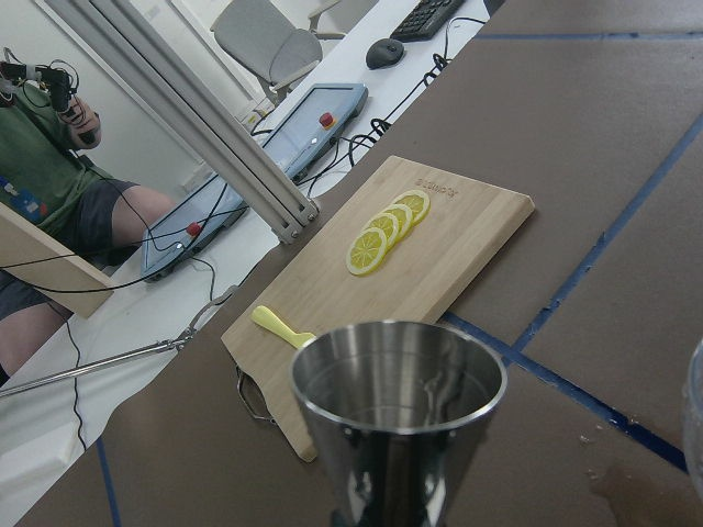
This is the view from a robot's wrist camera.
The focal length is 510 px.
How far is the surface at 169,385 from me, looking through this camera?
Answer:
Approximately 67.2 cm.
Where along the depth axis is the surface at 685,246, counting from the camera?
Answer:
Approximately 39.7 cm.
In this picture, how far from the camera is the surface at 311,46?
Answer:
Approximately 218.4 cm.
Checking: how far is the surface at 20,99 from my camera right now?
Answer:
Approximately 147.1 cm.
how far between the surface at 169,385 and the surface at 311,46
Answer:
Approximately 186.9 cm.
How distant is the surface at 685,246 from the surface at 264,368?
Answer:
Approximately 41.3 cm.
Is the surface at 264,368 more than 25 cm from where the picture was taken? Return a boolean.
Answer:
True
How far from the camera would you say the surface at 661,20 is?
Answer:
Approximately 57.2 cm.
